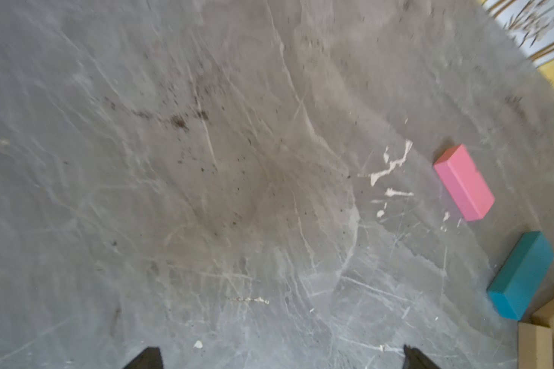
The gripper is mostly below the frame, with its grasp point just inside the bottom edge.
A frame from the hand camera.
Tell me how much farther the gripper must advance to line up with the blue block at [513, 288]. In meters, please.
Approx. 0.114 meters

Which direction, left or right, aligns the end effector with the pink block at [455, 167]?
Right

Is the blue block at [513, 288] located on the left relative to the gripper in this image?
Nope

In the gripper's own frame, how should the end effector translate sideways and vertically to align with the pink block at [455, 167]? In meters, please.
0.154 meters right, 0.027 meters up

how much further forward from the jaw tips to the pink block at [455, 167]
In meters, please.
Approx. 0.153 meters

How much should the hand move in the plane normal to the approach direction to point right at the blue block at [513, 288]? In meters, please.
0.212 meters right, 0.067 meters down

